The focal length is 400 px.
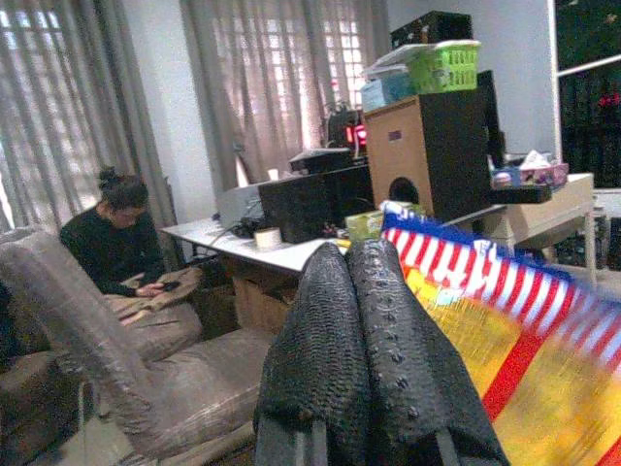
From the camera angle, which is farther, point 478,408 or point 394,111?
point 394,111

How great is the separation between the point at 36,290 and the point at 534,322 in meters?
0.92

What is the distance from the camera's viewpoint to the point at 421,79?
1148 millimetres

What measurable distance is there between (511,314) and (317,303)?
8.6 cm

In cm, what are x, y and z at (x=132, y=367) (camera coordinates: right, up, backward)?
(-50.9, -37.9, -107.1)

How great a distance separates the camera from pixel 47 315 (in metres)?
0.80

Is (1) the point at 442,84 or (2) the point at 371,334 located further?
(1) the point at 442,84

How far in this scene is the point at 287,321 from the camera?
0.07 metres

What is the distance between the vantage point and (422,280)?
0.427ft

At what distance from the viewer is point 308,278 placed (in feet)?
0.25

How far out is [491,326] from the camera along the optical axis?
0.12m

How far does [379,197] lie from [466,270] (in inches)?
44.97

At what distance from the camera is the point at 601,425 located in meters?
0.11

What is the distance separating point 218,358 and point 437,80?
1.04 meters

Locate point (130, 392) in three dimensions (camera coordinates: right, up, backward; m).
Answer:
(-0.417, -0.364, -0.867)

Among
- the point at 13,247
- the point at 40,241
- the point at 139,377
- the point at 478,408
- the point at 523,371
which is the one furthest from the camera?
the point at 139,377

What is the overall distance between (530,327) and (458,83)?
44.48 inches

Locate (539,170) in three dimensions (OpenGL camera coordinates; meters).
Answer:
(0.771, 0.208, -1.347)

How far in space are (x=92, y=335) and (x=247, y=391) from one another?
0.39 meters

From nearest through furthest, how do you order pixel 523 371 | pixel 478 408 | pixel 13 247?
pixel 478 408 < pixel 523 371 < pixel 13 247

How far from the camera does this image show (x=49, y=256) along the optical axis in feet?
2.88

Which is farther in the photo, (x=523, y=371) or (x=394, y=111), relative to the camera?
(x=394, y=111)

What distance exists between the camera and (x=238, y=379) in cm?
105.4
